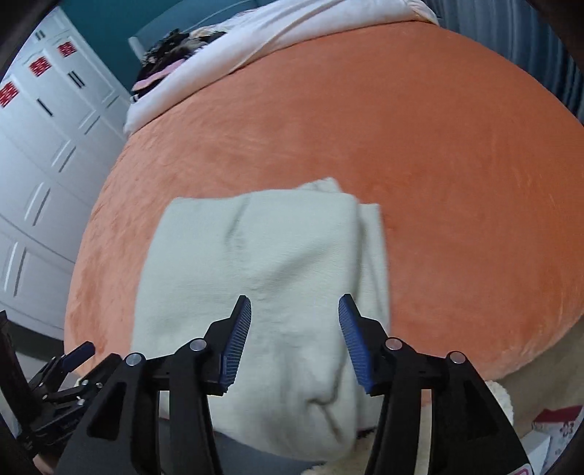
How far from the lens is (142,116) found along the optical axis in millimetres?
747

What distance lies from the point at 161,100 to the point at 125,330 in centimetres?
93.8

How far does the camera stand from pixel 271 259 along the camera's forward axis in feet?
0.56

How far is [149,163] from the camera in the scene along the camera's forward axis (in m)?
0.52

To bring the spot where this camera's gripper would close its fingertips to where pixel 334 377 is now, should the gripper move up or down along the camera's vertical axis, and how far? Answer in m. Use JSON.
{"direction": "down", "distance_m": 0.049}

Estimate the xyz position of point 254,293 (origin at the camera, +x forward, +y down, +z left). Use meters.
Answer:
(0.166, 0.036, 0.028)

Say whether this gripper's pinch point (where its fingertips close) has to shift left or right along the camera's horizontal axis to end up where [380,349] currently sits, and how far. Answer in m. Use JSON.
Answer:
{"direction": "right", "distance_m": 0.032}

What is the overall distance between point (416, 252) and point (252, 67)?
85.1 cm

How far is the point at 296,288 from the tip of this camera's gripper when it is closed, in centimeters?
3.3

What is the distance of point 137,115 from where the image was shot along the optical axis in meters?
0.74

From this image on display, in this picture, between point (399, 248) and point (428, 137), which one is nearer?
point (399, 248)

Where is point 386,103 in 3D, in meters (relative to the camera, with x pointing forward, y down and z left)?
(0.306, -0.244, -0.161)

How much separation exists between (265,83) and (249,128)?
9.32 inches

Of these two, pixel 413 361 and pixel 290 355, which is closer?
pixel 413 361

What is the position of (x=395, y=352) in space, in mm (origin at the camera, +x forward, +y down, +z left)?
(69, 38, -37)

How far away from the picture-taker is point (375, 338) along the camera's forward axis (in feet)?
0.27

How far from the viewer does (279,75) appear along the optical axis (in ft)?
1.63

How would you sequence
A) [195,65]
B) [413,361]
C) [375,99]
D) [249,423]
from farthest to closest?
1. [195,65]
2. [375,99]
3. [249,423]
4. [413,361]

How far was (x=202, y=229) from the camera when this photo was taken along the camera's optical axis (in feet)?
0.70

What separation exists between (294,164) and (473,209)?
0.786ft

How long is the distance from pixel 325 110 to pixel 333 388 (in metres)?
0.40

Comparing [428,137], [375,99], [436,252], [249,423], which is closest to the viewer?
[249,423]

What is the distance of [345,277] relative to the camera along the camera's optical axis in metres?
0.15

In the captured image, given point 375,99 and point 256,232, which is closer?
point 256,232

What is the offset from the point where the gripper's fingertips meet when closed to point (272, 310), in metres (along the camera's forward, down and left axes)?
(0.030, 0.011, 0.016)

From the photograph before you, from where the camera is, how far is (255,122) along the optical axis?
1.299 ft

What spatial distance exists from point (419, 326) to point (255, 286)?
146 mm
